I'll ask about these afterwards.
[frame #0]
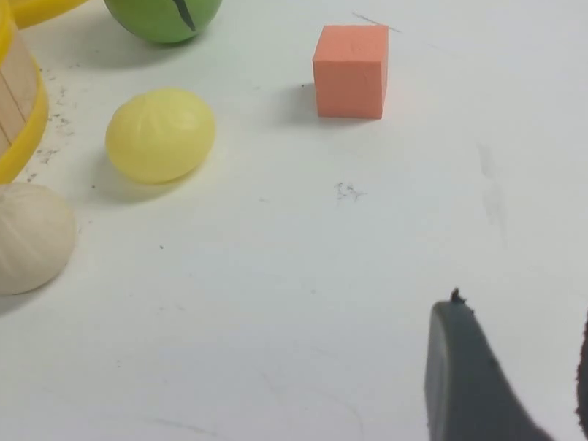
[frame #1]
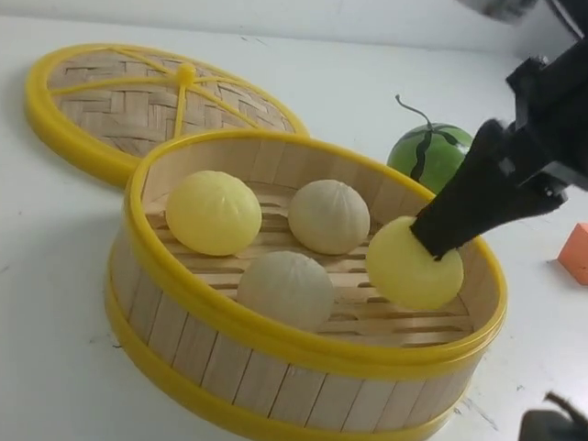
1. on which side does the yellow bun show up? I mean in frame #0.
Left.
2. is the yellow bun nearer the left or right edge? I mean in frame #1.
Right.
